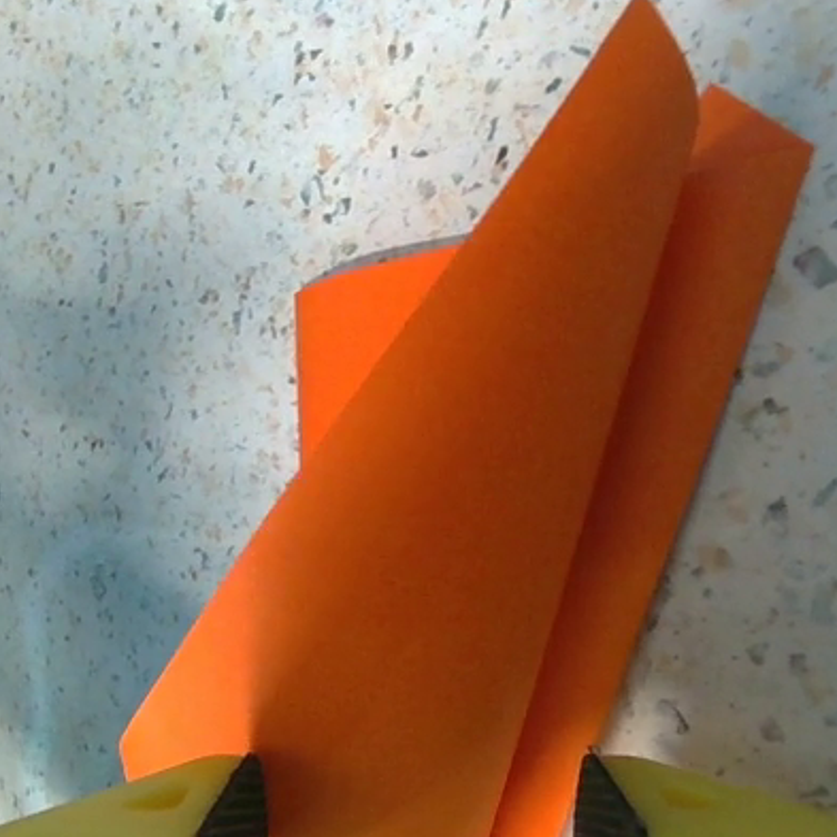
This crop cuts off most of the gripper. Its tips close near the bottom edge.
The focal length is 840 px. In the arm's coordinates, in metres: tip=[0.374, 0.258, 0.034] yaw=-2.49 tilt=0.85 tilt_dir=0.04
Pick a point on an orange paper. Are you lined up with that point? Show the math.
Orange paper: at (416, 637)
Going straight down, the gripper lands at: (420, 797)
Gap right in the image ≈ 0.003 m
Gap up in the image ≈ 0.019 m
Image right, in the arm's axes = (cos(yaw), sin(yaw)) = (cos(-2.49), sin(-2.49)) = (-0.795, -0.606)
Image up, in the arm's axes = (-sin(yaw), cos(yaw)) = (0.606, -0.795)
Move = gap right × image right + gap up × image up = 0.003 × (-0.795, -0.606) + 0.019 × (0.606, -0.795) = (0.009, -0.017) m
Goal = tip + move = (0.374, 0.258) + (0.009, -0.017) = (0.383, 0.241) m
Distance to move = √(0.009² + (-0.017)²) = 0.019 m
Lined up (within 0.02 m)? 0.019 < 0.02, so yes
